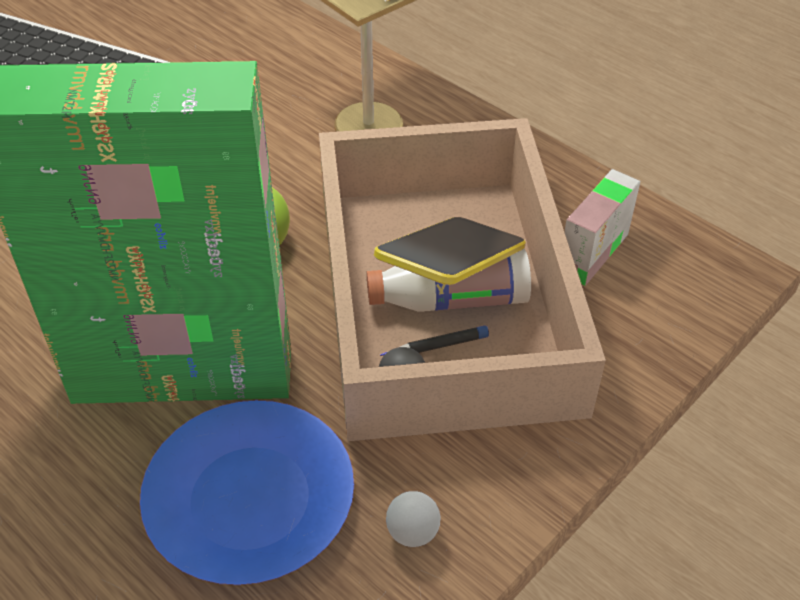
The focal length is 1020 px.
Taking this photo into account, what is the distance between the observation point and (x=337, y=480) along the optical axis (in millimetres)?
773

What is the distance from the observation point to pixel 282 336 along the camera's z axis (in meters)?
0.80

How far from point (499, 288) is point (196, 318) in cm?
26.5

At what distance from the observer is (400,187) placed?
1.00 meters

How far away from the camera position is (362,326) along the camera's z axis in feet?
2.93

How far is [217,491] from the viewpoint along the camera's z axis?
30.65 inches

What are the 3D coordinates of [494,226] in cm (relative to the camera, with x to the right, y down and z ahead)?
(9.1, -7.1, 97.9)

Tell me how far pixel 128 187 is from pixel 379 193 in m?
0.38

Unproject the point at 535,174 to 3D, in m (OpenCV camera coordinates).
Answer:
(0.123, -0.114, 0.920)

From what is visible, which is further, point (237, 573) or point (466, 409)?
point (466, 409)

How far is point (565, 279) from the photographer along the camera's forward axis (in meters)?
0.83

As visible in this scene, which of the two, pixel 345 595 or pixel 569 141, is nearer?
pixel 345 595

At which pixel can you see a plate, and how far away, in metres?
[246,492], 0.778 metres

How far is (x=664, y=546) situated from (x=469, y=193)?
1006 millimetres

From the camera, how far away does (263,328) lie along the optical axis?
30.56 inches

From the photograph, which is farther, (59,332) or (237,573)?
(59,332)

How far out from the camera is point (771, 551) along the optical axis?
1.76 meters

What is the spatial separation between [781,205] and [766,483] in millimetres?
780
